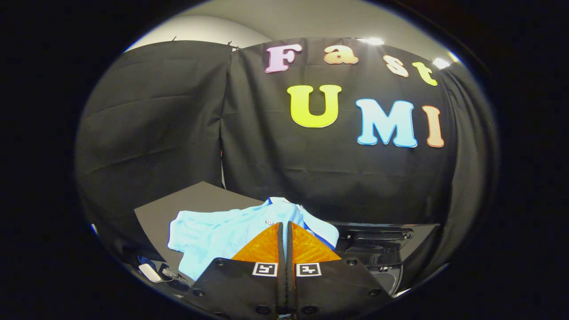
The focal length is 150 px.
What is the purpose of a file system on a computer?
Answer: A file system organises how data is stored and retrieved on a storage device.
How far does the surface at (178, 186) lie from the point of view of this shot? Answer in centimeters.
Answer: 67.2
Estimate how far from the lens the dark board located at (178, 202) is. Answer in centimeters.
Answer: 31.5
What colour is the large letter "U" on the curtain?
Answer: The large letter "U" is yellow.
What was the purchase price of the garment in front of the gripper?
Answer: The photo cannot show that.
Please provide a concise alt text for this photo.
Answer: A fisheye view shows a gripper in front of a piece of fabric, with colourful letters on a dark curtain behind.
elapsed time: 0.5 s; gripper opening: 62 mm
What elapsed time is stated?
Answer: 0.5 s
